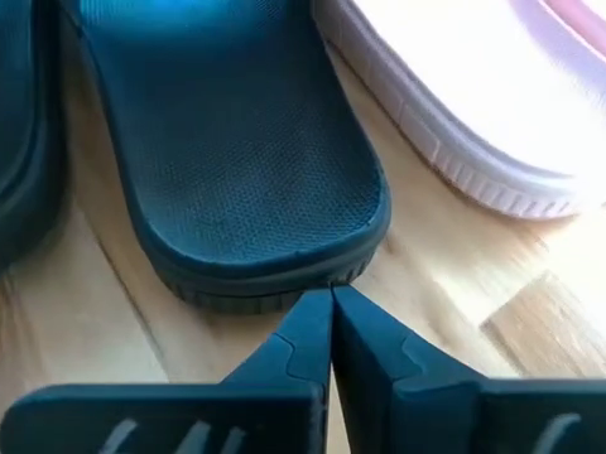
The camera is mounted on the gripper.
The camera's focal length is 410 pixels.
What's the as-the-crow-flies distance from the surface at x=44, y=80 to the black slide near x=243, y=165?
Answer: Somewhere around 8.1 cm.
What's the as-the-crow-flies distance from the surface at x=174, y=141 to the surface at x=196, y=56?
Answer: Somewhere around 4.0 cm.
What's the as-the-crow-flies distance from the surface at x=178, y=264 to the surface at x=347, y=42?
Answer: Somewhere around 12.7 cm.
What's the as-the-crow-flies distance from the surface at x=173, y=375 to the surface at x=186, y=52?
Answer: Somewhere around 11.1 cm.
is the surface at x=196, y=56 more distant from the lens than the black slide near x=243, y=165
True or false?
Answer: True
